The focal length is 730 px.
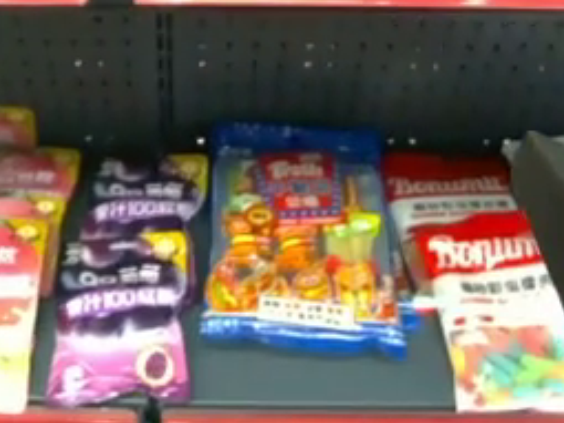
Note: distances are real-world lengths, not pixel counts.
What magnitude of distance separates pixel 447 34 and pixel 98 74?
12.74 inches

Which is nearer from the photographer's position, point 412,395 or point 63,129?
point 412,395

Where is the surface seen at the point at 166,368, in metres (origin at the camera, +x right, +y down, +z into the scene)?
(-0.092, 0.123, 0.566)

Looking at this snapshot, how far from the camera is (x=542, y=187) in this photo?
12.8 centimetres

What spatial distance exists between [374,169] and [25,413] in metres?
0.38

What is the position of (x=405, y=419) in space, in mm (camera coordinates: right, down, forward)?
(92, 160, 581)

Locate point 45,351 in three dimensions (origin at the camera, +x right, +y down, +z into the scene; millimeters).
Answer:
(-193, 114, 573)

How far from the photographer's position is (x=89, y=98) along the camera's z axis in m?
0.69

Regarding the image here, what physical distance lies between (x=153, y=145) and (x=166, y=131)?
21mm

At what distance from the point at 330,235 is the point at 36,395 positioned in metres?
0.28

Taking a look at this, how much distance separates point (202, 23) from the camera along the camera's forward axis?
639mm

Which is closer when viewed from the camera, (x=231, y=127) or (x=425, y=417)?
(x=425, y=417)

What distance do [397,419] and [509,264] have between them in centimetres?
16.1

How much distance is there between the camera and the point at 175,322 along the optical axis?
1.938 ft

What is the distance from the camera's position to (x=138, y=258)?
628 millimetres

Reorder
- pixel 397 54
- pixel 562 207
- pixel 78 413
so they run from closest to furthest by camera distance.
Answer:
1. pixel 562 207
2. pixel 78 413
3. pixel 397 54

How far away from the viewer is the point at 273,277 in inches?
23.95

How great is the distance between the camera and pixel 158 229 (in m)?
0.65

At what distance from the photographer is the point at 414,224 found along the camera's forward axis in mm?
668

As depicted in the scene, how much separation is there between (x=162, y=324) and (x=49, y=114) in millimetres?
258

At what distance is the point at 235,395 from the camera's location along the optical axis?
1.872ft

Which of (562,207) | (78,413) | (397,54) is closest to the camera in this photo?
(562,207)

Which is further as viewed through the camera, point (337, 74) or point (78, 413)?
point (337, 74)
